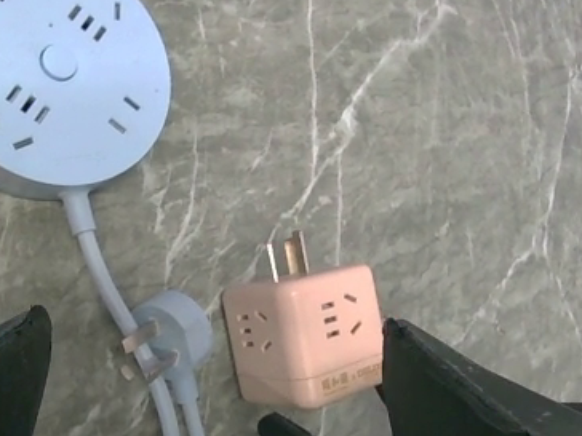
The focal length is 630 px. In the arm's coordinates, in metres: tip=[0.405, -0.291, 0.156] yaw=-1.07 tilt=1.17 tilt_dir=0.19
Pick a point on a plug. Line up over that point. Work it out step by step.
Plug: pixel (302, 331)
Going straight down, the gripper lands at: (35, 345)
Gap right in the image ~ 0.098 m
Gap up in the image ~ 0.008 m
Image right, in the arm's axes = (cos(yaw), sin(yaw)) = (cos(-1.07), sin(-1.07)) = (0.480, -0.877)
Image up, in the arm's axes = (-sin(yaw), cos(yaw)) = (0.877, 0.480)
Move = gap right * image right + gap up * image up = 0.098 * (0.480, -0.877) + 0.008 * (0.877, 0.480) = (0.054, -0.082) m
Goal = tip + move = (0.405, -0.291) + (0.054, -0.082) = (0.459, -0.373) m
Distance to move = sqrt(0.054**2 + (-0.082)**2) = 0.098 m
Lined up already (within 0.02 m)? 0.098 >= 0.02, so no
